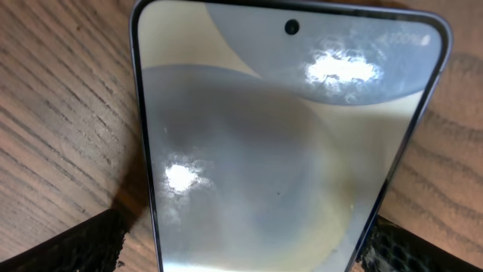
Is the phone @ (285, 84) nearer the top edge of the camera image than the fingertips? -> yes
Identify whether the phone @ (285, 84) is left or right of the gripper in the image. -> right
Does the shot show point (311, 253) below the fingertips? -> yes
